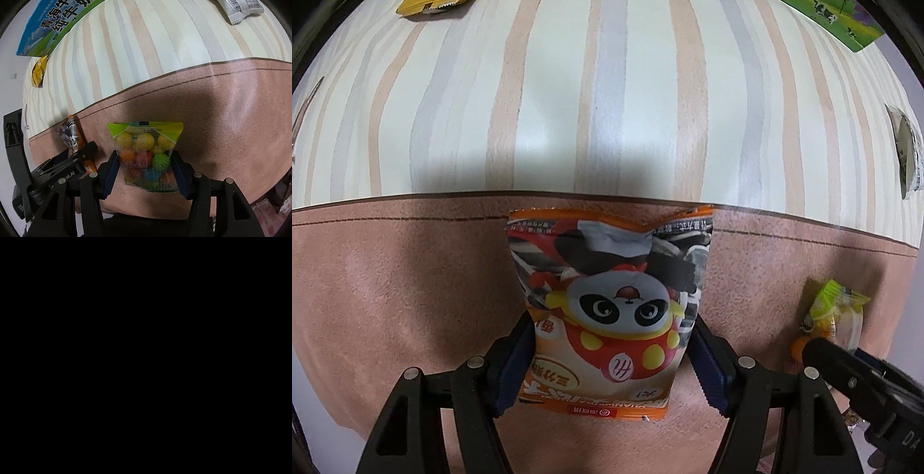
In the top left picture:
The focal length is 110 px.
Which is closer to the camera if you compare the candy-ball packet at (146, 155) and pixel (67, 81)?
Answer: The candy-ball packet at (146, 155).
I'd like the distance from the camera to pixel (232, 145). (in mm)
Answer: 100 mm.
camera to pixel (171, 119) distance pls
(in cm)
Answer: 11.5 cm.
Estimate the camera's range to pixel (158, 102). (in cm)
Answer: 11.5 cm.
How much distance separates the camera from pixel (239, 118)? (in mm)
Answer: 91 mm.
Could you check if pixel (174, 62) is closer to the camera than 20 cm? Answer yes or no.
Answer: Yes.
